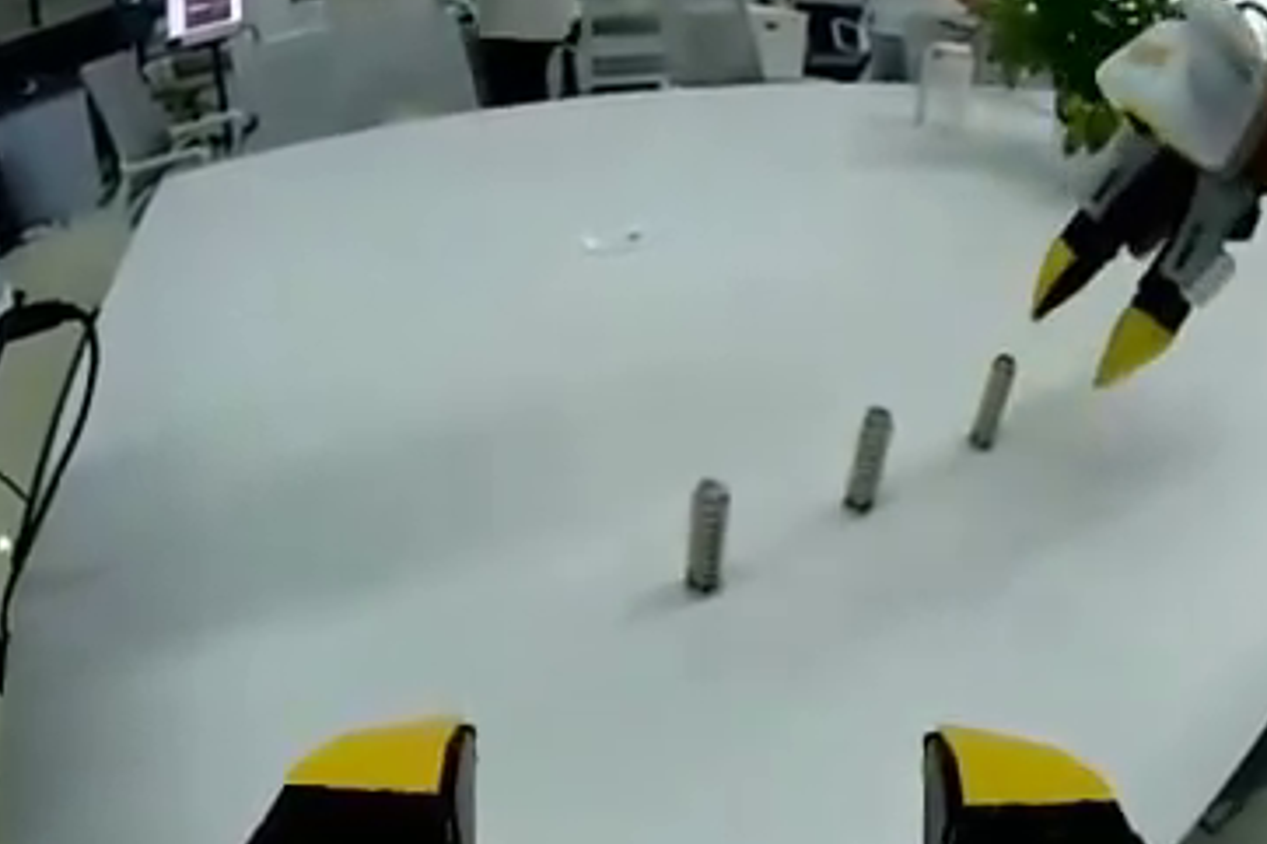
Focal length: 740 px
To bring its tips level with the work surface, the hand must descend 0.136 meters.
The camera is 0.250 meters above the work surface.
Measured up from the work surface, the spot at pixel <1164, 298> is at 0.122 meters.
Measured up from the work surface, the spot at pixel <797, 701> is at 0.000 meters.
